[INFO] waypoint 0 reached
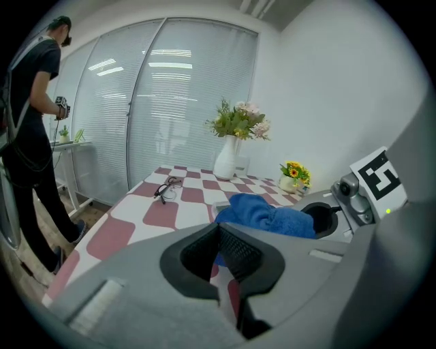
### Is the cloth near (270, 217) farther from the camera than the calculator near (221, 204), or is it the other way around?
the calculator

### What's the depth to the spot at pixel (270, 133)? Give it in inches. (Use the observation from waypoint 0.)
33.1 inches

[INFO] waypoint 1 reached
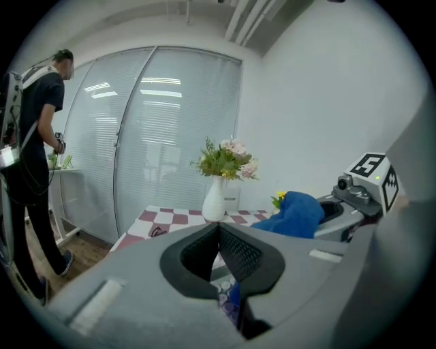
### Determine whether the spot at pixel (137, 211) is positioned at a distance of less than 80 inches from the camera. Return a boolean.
true

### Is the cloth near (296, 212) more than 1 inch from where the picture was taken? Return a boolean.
true

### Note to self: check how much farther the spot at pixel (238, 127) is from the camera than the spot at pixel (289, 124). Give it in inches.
13.0 inches

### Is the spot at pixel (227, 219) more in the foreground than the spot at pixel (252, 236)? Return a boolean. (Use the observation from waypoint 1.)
false

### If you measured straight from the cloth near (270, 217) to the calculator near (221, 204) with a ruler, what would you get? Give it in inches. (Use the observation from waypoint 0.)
4.9 inches

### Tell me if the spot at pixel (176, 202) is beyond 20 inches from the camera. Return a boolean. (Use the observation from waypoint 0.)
false

